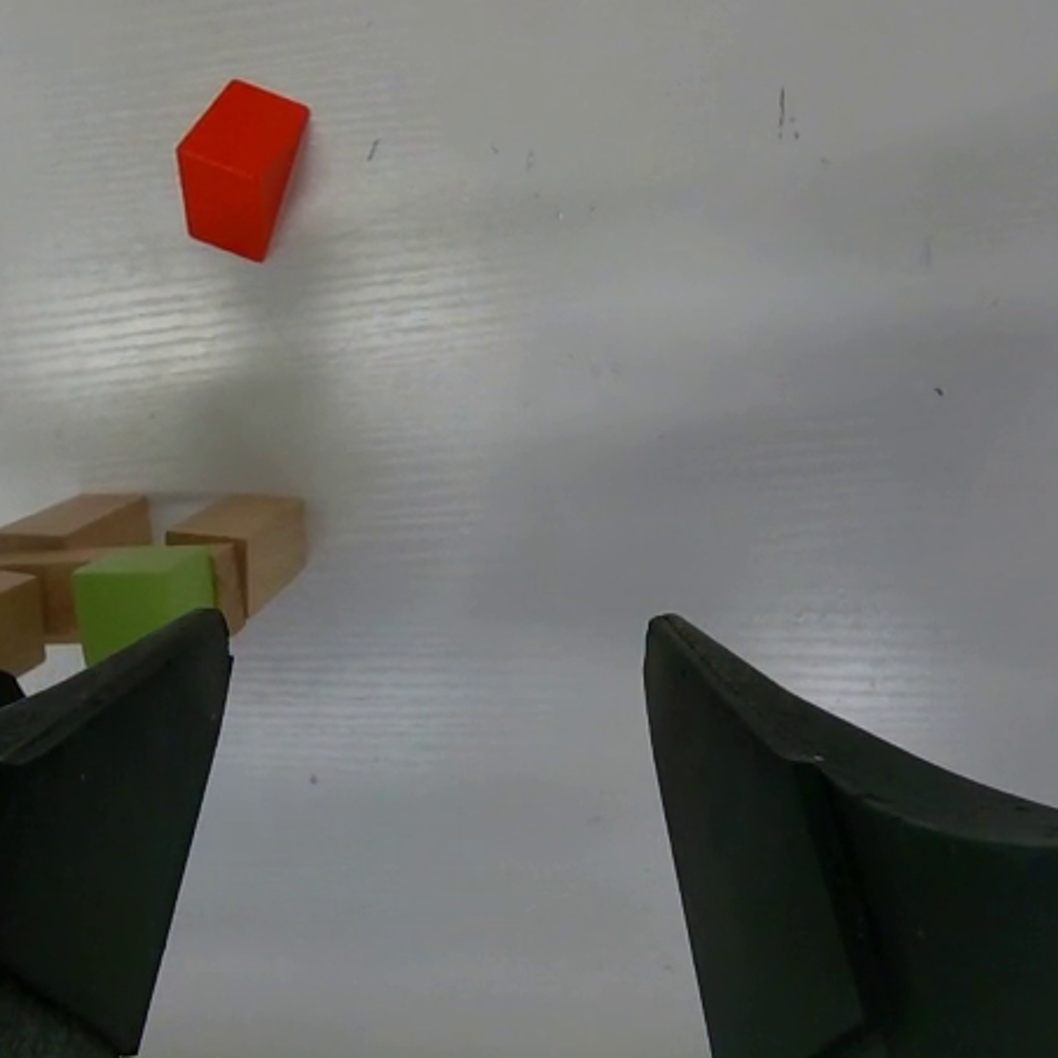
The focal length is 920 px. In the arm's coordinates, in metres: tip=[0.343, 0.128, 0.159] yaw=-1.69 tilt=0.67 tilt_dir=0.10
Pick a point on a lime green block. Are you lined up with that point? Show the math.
Lime green block: at (132, 593)
Spot straight below the gripper: (530, 478)
Error right in the picture ≈ -0.085 m
Error up in the picture ≈ -0.015 m
Picture right, in the arm's axes = (cos(yaw), sin(yaw)) = (cos(-1.69), sin(-1.69)) = (-0.119, -0.993)
Picture up, in the arm's axes = (-sin(yaw), cos(yaw)) = (0.993, -0.119)
Move = error right · picture right + error up · picture up = -0.085 · (-0.119, -0.993) + (-0.015) · (0.993, -0.119) = (-0.005, 0.086) m
Target = tip + move = (0.343, 0.128) + (-0.005, 0.086) = (0.338, 0.214) m
Length of the move = √((-0.005)² + 0.086²) = 0.086 m
Lined up (within 0.02 m)? 0.086 ≥ 0.02, so no
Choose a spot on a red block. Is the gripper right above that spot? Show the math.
Red block: at (237, 157)
Spot straight below the gripper: (530, 478)
Error right in the picture ≈ -0.081 m
Error up in the picture ≈ 0.092 m
Picture right, in the arm's axes = (cos(yaw), sin(yaw)) = (cos(-1.69), sin(-1.69)) = (-0.119, -0.993)
Picture up, in the arm's axes = (-sin(yaw), cos(yaw)) = (0.993, -0.119)
Move = error right · picture right + error up · picture up = -0.081 · (-0.119, -0.993) + 0.092 · (0.993, -0.119) = (0.101, 0.069) m
Target = tip + move = (0.343, 0.128) + (0.101, 0.069) = (0.444, 0.197) m
Length of the move = √(0.101² + 0.069²) = 0.122 m
Lined up (within 0.02 m)? 0.122 ≥ 0.02, so no
